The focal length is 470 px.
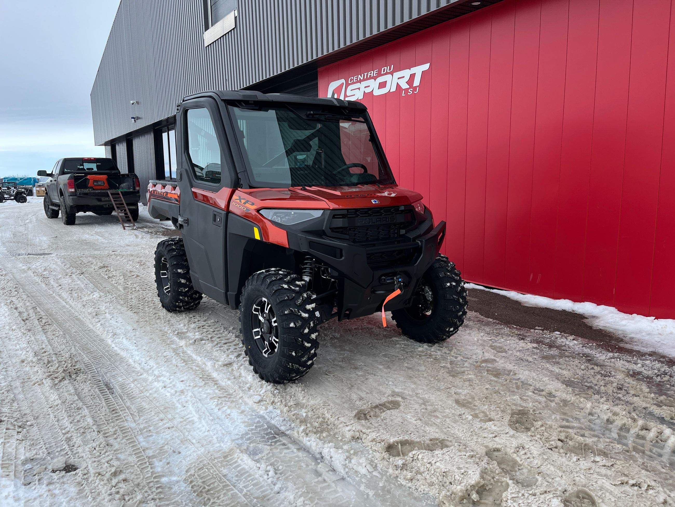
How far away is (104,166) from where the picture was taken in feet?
49.2

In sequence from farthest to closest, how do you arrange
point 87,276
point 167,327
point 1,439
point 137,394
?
1. point 87,276
2. point 167,327
3. point 137,394
4. point 1,439

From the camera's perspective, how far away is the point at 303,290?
134 inches

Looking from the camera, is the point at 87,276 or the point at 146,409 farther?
the point at 87,276

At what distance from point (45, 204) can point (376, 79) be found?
548 inches

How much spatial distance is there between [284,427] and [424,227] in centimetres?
192

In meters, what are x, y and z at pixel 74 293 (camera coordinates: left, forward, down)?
(3.48, 6.25, 0.53)

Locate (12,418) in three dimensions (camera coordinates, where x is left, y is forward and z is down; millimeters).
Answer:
(2102, 3062, 1070)

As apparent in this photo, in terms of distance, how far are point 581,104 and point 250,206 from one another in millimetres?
4193

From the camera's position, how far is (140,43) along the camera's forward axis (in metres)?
21.4

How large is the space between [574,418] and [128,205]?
14127mm

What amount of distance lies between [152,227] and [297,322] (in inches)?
457

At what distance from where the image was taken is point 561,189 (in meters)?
5.75

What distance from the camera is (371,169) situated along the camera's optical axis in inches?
172

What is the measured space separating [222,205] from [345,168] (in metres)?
1.13

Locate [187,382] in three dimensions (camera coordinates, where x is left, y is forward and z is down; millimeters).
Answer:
(1150, 3617, 988)

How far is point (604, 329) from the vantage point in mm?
4961

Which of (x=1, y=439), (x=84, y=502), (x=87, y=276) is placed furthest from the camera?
(x=87, y=276)

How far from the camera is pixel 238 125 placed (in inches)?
154

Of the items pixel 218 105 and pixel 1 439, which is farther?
pixel 218 105

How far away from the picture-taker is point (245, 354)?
13.6ft

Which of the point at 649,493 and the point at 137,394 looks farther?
the point at 137,394

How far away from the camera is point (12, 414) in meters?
3.12
